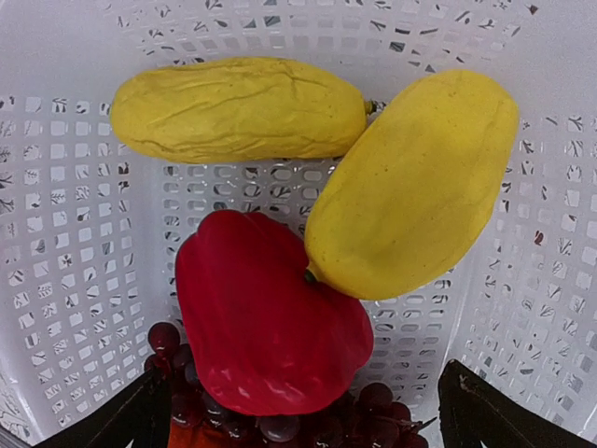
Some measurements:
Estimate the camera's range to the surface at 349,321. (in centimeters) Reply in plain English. The surface at 349,321 has a depth from the camera of 12.3cm.
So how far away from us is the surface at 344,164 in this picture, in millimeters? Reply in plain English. The surface at 344,164 is at a depth of 117mm.
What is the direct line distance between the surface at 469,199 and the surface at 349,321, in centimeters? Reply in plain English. The direct distance between the surface at 469,199 and the surface at 349,321 works out to 6.7cm.
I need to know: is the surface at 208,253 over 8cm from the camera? yep
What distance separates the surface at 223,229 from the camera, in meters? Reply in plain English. The surface at 223,229 appears at a camera distance of 0.129m.
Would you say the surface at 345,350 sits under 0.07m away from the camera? nope
